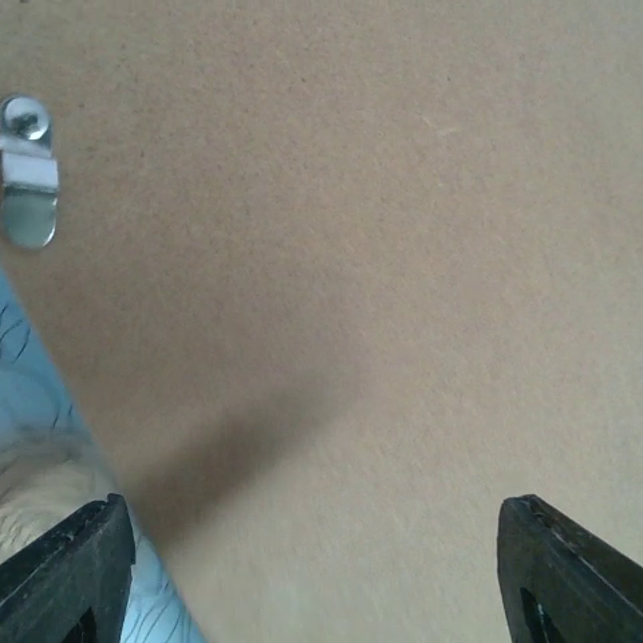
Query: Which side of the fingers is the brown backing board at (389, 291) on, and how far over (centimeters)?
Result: 1.9 centimeters right, roughly.
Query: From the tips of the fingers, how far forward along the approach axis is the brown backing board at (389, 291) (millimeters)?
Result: I'd say 67 millimeters.
